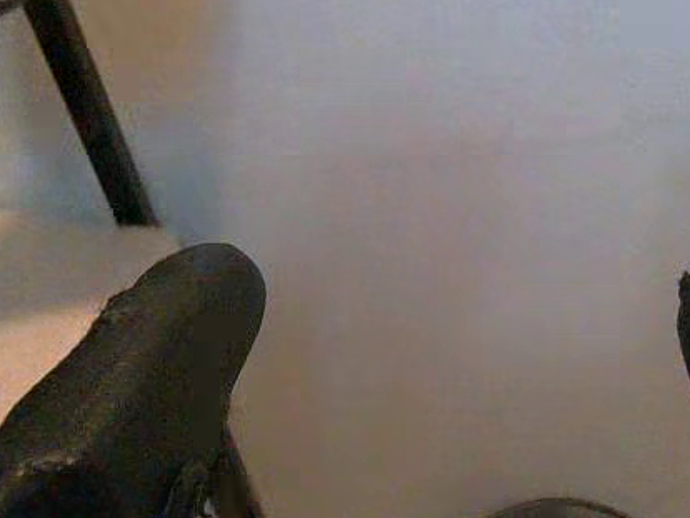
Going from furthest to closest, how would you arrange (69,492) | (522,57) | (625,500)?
(625,500) → (522,57) → (69,492)

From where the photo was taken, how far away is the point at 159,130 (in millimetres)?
520

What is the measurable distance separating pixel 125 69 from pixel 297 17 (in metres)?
0.127

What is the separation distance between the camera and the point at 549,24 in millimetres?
460

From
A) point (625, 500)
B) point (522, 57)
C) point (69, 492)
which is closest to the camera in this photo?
point (69, 492)

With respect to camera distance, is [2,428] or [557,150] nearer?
[2,428]

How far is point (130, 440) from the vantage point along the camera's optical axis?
6.7 centimetres

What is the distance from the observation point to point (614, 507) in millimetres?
746

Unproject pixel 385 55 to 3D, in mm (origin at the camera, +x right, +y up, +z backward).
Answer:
(29, 142, -479)

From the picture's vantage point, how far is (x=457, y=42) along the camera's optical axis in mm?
471

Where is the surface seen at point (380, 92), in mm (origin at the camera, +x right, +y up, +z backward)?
(26, 120, -494)

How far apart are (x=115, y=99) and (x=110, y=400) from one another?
0.480 meters

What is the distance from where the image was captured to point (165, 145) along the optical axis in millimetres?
527

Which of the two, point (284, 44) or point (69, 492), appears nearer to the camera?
point (69, 492)

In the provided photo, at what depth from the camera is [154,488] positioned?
0.070m

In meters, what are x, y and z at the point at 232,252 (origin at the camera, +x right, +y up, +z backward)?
(-0.016, 0.001, -0.101)

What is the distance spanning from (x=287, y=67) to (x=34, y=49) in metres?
0.169

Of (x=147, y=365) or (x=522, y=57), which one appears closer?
(x=147, y=365)

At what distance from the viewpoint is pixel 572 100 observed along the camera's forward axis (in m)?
0.491

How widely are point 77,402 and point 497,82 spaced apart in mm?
462

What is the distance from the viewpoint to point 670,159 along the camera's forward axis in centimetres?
51.2

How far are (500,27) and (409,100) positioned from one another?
0.083 metres
